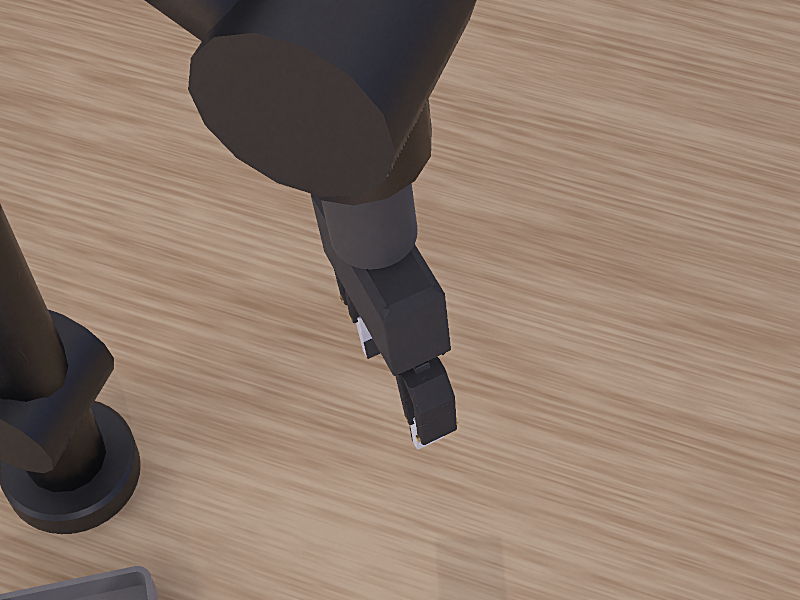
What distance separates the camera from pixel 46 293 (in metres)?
1.27

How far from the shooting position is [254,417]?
3.915ft

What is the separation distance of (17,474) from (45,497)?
1.37 inches

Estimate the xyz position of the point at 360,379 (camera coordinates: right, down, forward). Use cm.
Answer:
(-3.7, 7.4, 121.5)

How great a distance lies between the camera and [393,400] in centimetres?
120.2

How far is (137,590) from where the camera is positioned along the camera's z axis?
3.607 feet

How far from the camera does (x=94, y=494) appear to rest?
43.84 inches

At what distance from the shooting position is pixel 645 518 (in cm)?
113.6

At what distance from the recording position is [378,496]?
1149 millimetres

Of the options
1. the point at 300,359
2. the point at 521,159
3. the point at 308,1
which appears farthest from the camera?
the point at 521,159

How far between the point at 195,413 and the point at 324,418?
0.12 meters

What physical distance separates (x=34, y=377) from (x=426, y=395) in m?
0.39

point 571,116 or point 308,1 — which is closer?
point 308,1

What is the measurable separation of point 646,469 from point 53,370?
20.47 inches

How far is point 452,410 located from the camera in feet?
2.36

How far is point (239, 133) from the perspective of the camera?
1.781 feet

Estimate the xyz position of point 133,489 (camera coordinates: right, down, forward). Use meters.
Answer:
(-0.233, 0.166, 1.146)

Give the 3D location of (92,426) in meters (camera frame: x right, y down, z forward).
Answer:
(-0.256, 0.105, 1.088)

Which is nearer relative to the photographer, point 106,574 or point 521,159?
point 106,574

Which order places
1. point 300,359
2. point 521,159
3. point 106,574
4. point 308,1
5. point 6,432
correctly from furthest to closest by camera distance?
1. point 521,159
2. point 300,359
3. point 106,574
4. point 6,432
5. point 308,1

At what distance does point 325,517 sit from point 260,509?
0.189 ft
